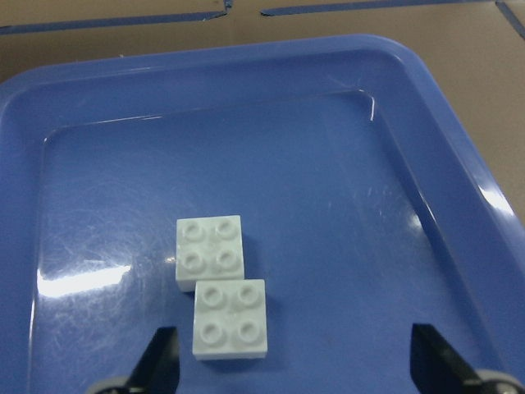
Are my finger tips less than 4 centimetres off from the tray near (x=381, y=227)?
No
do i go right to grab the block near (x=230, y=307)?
No
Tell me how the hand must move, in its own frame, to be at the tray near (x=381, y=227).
5.5 centimetres right, 3.4 centimetres up, 6.1 centimetres forward
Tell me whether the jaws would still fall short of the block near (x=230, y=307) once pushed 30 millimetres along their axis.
No
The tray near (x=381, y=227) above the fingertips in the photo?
Yes
